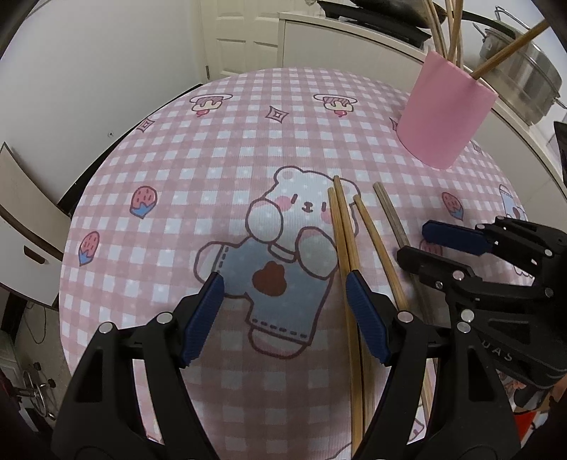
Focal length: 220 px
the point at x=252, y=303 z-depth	11.8 cm.
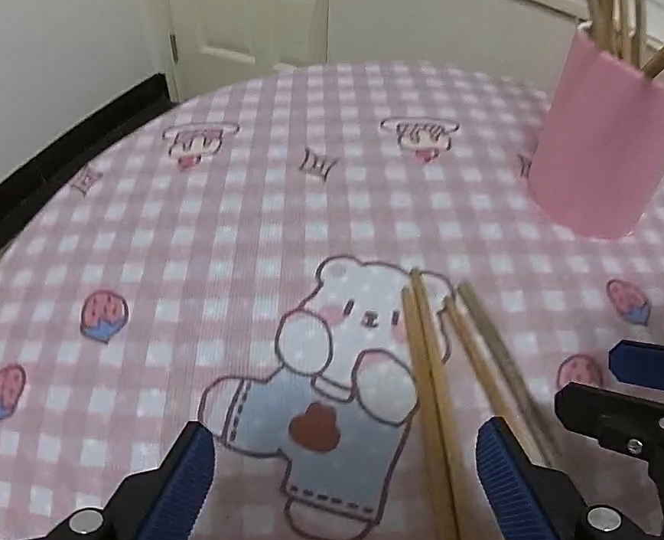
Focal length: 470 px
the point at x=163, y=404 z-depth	18.4 cm.
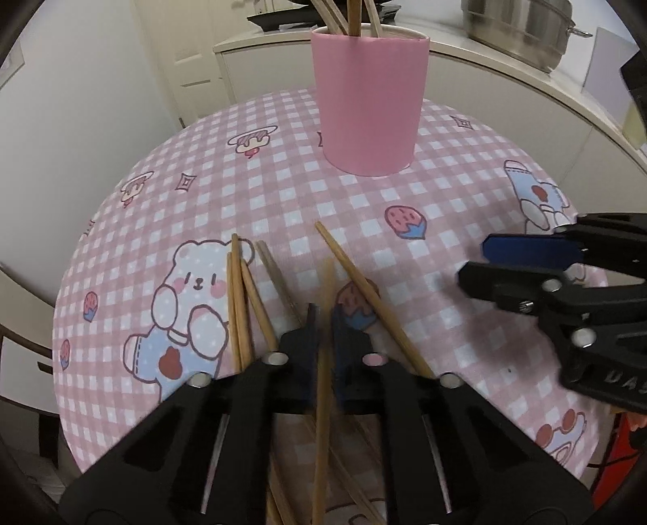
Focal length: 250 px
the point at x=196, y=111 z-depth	114.9 cm.
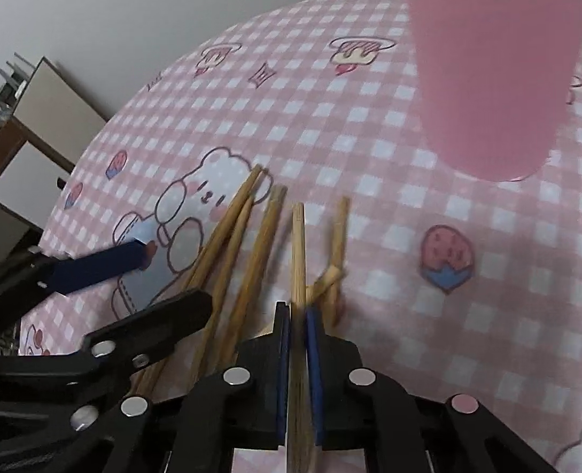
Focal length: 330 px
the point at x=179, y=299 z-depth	11.4 cm.
